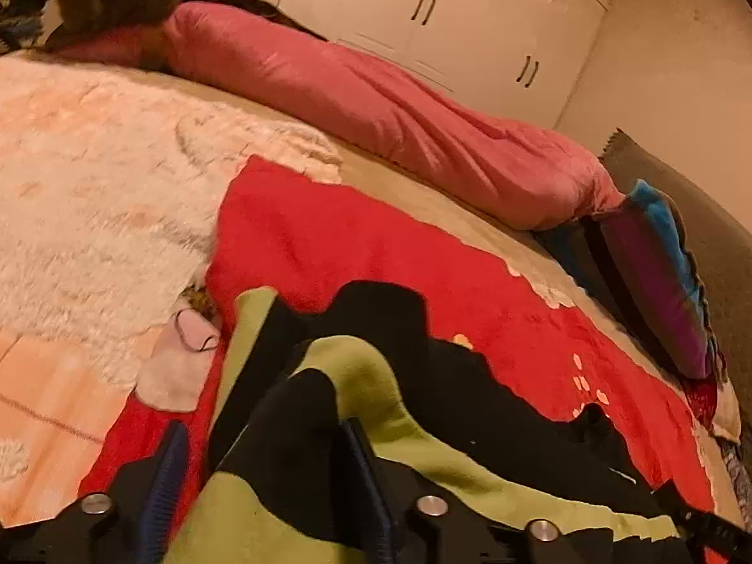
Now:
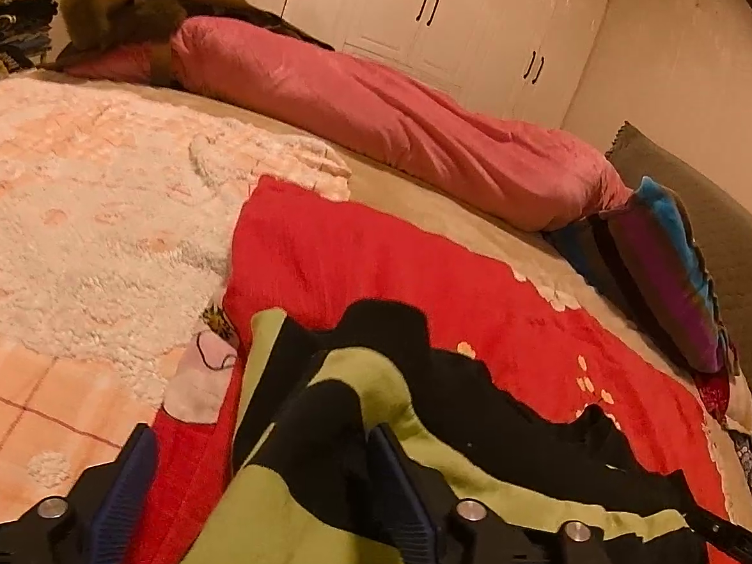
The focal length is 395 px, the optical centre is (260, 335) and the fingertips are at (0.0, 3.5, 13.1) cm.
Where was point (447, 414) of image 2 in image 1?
[445, 410]
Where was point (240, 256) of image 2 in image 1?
[227, 233]
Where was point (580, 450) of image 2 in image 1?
[582, 449]
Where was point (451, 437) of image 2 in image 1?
[450, 435]
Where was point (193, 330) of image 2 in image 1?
[172, 309]
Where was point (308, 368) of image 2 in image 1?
[293, 355]
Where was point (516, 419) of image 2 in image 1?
[519, 414]
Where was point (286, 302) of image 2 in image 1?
[275, 281]
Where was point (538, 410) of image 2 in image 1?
[537, 407]
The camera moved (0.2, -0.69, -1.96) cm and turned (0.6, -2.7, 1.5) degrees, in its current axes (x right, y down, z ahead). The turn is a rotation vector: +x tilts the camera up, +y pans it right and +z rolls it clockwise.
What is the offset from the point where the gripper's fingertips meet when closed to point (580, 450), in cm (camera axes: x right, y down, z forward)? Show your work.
Same point in image 1: (582, 449)
Lens distortion: too large to triangulate
Depth ≈ 18.0 cm
Right of the camera ≈ 20.2 cm
Down from the camera ≈ 7.3 cm
From the fingertips = (right, down, depth) - fingertips = (20.2, 7.3, 18.0) - (0.0, 3.5, 13.1) = (20.2, 3.8, 4.9) cm
Between the fingers? no
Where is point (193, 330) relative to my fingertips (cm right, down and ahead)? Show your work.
Same point in image 1: (172, 309)
Lens distortion: small
Without the rotation = (172, 309) rotated by (-0.6, 2.7, -1.5) degrees = (191, 315)
Shift in y = 315 - 330 = -15 px
Pixels from centre = 315 - 335 = -20 px
Depth = (focal length * move down - pixels from centre * move ahead) / shift = (395 * (-0.69) - (-20) * (-1.96)) / (-15) = (-272.55 - 39.2) / (-15) = -311.75 / (-15) = 20.8 cm
Right of the camera = (x - centre x) * depth / focal length = (193 - 260) * 20.8 / 395 = -3.5 cm
Down from the camera = (y - centre y) * depth / focal length = (330 - 335) * 20.8 / 395 = -0.3 cm
From the fingertips = (right, down, depth) - fingertips = (-3.5, -0.3, 20.8) - (0.0, 3.5, 13.1) = (-3.5, -3.8, 7.7) cm
Between the fingers? no
